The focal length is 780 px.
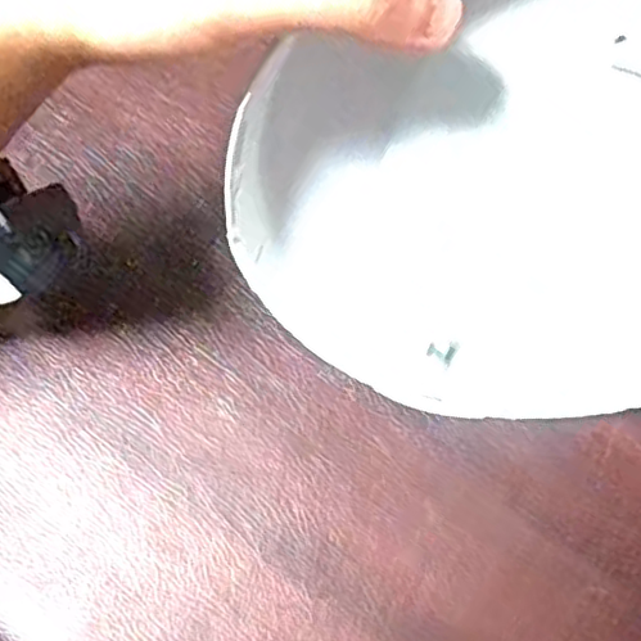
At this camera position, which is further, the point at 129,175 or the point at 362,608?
the point at 129,175

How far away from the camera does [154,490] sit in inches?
13.25

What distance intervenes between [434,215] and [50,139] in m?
0.200

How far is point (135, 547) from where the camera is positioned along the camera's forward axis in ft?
1.080

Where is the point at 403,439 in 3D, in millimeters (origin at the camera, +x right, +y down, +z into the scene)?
(37, 55, 347)

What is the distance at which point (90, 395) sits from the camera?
35.2 cm

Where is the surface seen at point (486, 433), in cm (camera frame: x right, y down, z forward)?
(7.4, 5.2, 34.6)

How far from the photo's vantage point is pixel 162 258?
377mm

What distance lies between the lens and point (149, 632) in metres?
0.317

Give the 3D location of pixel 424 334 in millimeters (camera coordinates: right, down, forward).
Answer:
(45, 8, 345)

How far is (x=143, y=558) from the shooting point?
327mm

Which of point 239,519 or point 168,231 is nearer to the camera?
point 239,519

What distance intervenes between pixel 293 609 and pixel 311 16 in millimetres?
230

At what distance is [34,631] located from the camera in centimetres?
31.5

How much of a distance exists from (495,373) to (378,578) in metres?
0.105

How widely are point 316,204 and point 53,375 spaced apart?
0.148 metres

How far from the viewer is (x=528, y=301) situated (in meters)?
0.329

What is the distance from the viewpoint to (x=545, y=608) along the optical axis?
12.75 inches

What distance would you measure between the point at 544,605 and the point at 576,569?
2.1 centimetres

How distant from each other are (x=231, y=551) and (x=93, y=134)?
0.213 meters

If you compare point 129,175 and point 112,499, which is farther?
point 129,175
